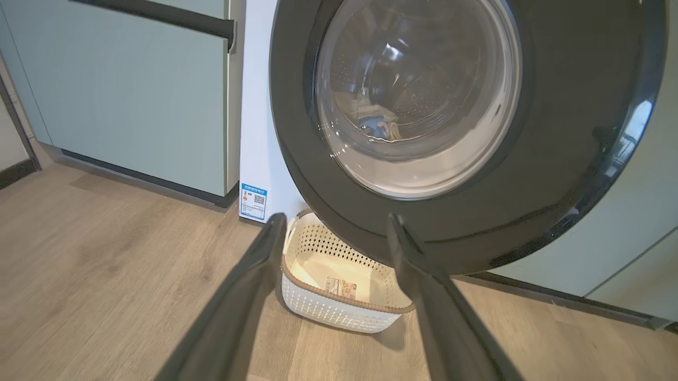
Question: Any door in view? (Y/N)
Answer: Y

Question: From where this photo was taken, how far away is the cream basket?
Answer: 51.1 cm

